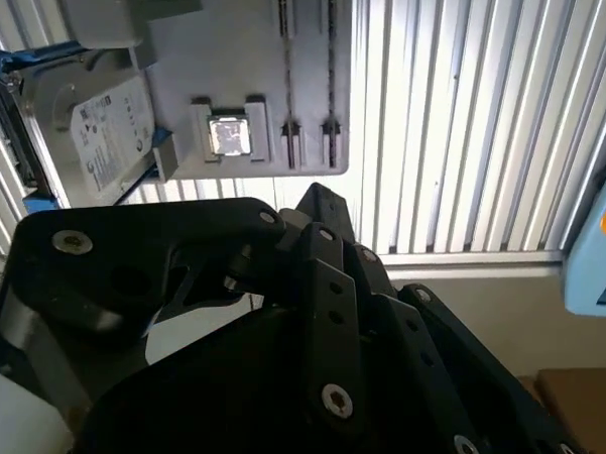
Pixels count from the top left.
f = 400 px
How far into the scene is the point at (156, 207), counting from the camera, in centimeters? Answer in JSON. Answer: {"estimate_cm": 9.4}
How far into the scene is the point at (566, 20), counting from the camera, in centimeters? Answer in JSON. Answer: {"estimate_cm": 30.7}
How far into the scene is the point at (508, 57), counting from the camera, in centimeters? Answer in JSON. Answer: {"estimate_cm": 32.2}
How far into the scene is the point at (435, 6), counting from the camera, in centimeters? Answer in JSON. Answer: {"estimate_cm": 30.5}
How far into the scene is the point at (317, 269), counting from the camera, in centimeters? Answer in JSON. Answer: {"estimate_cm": 9.5}
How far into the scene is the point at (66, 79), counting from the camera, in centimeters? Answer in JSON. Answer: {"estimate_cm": 23.1}
